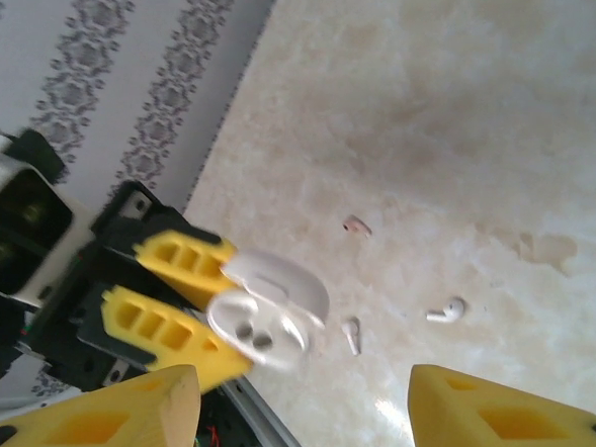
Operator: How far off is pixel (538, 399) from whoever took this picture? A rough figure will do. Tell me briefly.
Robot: It's about 70mm away.
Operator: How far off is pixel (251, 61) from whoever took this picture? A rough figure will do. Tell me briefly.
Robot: It's about 648mm away.
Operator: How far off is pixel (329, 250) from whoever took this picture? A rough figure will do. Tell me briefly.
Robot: It's about 439mm away.
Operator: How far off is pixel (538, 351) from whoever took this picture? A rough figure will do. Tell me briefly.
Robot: It's about 281mm away.
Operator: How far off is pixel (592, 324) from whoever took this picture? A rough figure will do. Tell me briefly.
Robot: It's about 264mm away.
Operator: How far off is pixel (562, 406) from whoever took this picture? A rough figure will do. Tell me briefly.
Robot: It's about 68mm away.
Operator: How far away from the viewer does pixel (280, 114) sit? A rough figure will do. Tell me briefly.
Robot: Roughly 557mm from the viewpoint.
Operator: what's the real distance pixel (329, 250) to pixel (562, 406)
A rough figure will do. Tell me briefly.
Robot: Roughly 371mm.
